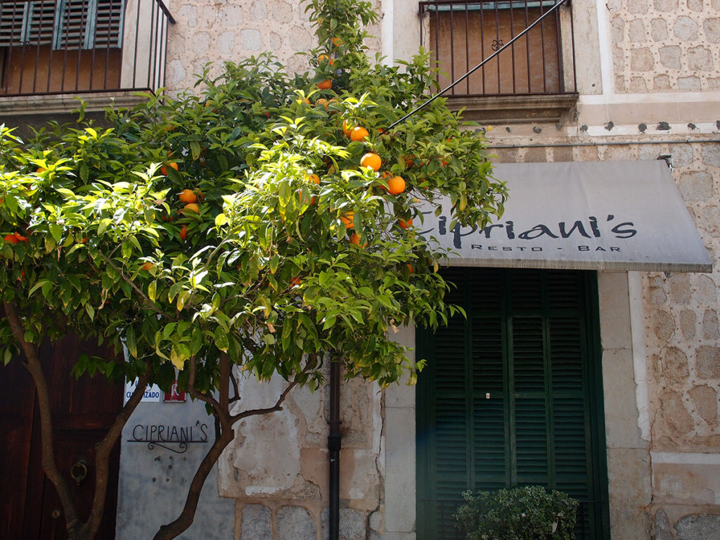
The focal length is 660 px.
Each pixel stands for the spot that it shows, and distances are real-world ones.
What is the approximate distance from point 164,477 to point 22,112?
3706mm

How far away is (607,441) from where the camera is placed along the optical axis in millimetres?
5613

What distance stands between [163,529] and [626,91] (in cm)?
538

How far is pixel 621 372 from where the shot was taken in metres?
5.71

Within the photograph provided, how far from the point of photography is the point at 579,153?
617 cm

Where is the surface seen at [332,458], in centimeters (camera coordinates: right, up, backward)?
(-23, -164, -574)

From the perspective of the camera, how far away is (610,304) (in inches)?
230

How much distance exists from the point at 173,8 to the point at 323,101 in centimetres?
366

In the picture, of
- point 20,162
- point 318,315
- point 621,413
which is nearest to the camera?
point 318,315

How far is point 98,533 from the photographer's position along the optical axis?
20.0 feet

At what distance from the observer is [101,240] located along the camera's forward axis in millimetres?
3154

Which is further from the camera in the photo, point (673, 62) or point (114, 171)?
point (673, 62)

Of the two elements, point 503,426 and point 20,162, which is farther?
point 503,426

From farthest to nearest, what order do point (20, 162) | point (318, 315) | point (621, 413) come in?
point (621, 413) > point (20, 162) > point (318, 315)

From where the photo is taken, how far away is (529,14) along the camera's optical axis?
6.64m

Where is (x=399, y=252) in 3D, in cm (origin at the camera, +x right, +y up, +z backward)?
(21, 10, -353)

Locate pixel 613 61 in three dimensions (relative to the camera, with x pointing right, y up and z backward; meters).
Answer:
(2.41, 1.98, -6.29)

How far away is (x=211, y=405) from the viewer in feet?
13.1

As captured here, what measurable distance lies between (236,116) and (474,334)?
295 centimetres

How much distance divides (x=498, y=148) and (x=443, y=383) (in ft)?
7.38

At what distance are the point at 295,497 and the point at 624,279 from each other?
348 centimetres

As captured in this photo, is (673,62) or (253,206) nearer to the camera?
(253,206)

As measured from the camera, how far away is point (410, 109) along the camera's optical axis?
4492 mm
